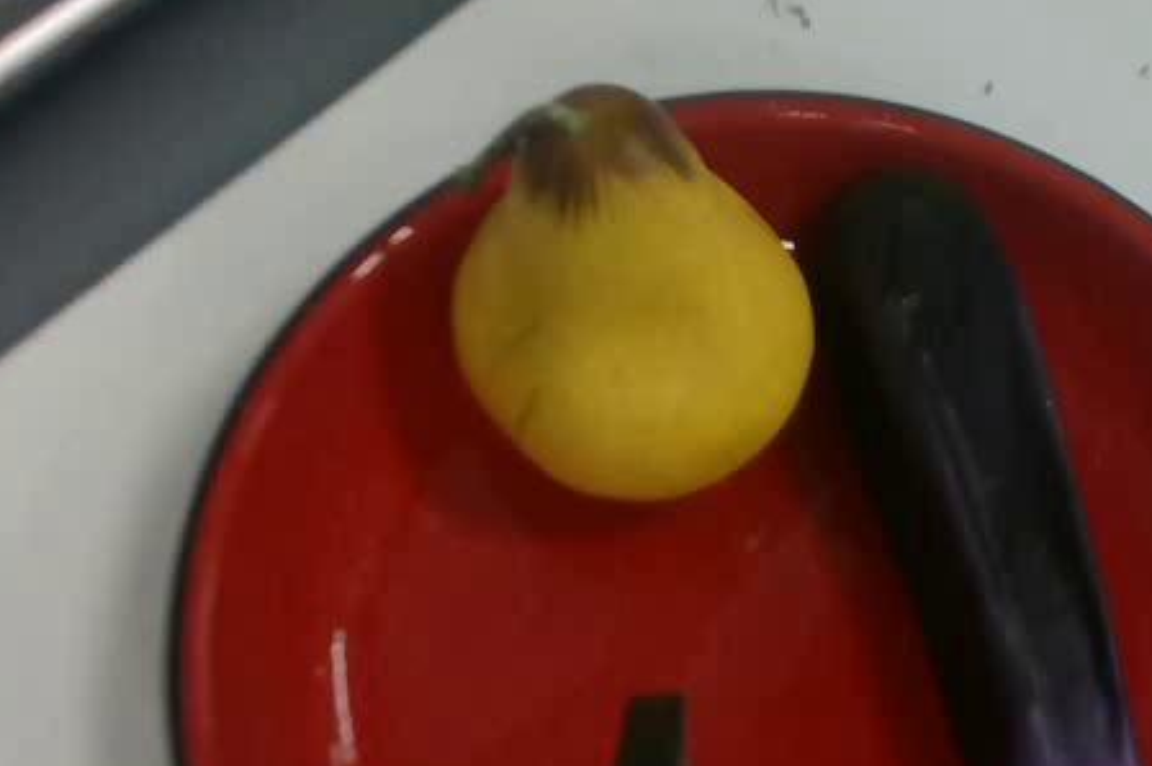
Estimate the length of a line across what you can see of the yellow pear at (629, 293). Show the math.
True size ≈ 6.9 cm
Edge pixels: (492, 418), (738, 195)
Size in the image = √((738 − 492)² + (418 − 195)²) = 332 px
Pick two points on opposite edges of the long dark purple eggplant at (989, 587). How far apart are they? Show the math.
True size ≈ 3.9 cm
Edge pixels: (918, 610), (1094, 555)
Size in the image = √((1094 − 918)² + (610 − 555)²) = 184 px
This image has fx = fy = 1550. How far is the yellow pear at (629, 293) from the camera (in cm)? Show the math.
Distance from the camera = focal length × true size ÷ size in the image = 1550 × 6.9 ÷ 332 = 32.2 cm
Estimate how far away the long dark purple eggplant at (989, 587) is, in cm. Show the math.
Distance from the camera = focal length × true size ÷ size in the image = 1550 × 3.9 ÷ 184 = 32.9 cm
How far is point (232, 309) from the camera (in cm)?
36.0
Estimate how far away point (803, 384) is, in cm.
33.1
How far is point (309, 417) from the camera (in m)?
0.326
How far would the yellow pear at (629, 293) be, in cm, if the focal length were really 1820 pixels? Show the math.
Distance from the camera = focal length × true size ÷ size in the image = 1820 × 6.9 ÷ 332 = 37.8 cm
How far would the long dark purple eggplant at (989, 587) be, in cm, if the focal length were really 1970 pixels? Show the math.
Distance from the camera = focal length × true size ÷ size in the image = 1970 × 3.9 ÷ 184 = 41.8 cm
